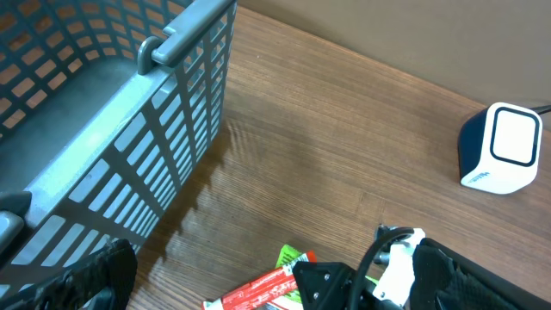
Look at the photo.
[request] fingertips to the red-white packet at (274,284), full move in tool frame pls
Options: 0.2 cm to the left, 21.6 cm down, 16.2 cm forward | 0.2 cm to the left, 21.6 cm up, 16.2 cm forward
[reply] 0.2 cm to the left, 21.6 cm down, 16.2 cm forward
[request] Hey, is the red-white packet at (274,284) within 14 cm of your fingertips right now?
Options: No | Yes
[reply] No
